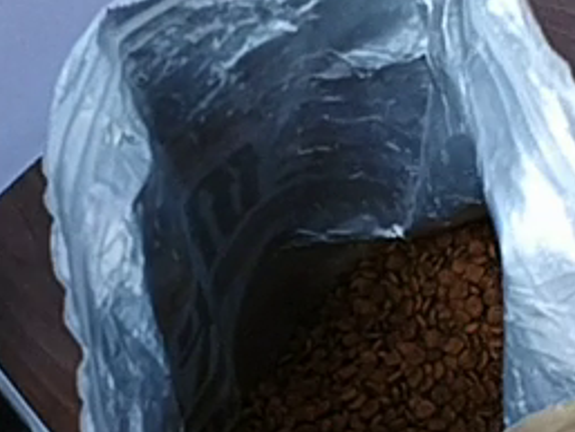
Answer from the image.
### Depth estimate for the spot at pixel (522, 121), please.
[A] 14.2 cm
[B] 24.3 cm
[A]

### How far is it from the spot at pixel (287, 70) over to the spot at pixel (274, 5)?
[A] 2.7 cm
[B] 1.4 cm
[A]

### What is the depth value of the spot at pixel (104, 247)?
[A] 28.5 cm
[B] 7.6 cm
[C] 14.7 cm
[C]

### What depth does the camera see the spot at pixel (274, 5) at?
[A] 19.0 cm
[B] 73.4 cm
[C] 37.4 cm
[A]

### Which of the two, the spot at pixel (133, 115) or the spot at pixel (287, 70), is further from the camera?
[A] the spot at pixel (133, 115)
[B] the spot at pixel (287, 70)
[B]

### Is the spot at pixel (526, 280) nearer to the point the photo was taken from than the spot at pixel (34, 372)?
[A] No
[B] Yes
[B]

